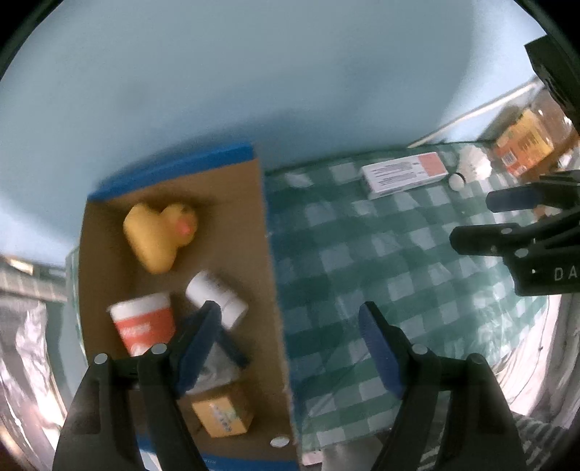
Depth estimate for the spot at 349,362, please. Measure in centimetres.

23.7 cm.

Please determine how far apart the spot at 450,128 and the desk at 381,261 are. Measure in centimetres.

25.6 cm.

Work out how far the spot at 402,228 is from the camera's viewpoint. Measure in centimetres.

27.0 cm.

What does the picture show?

A robot gripper's black fingers reach over a green gridded surface beside an open box holding a yellow pear-shaped object and other small items.

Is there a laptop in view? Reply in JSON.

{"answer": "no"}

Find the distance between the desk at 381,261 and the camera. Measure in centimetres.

26.3 cm.

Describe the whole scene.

An open brown box with blue edges sits on the left, holding a yellow pear-shaped object, a red and white cup-like item, a white cylinder and a few other things. To its right is a green mat with a grid, with a white and reddish block and some small items near its far corner. Black gripper parts show at the bottom and right, and a plain pale blue-grey surface fills the top.

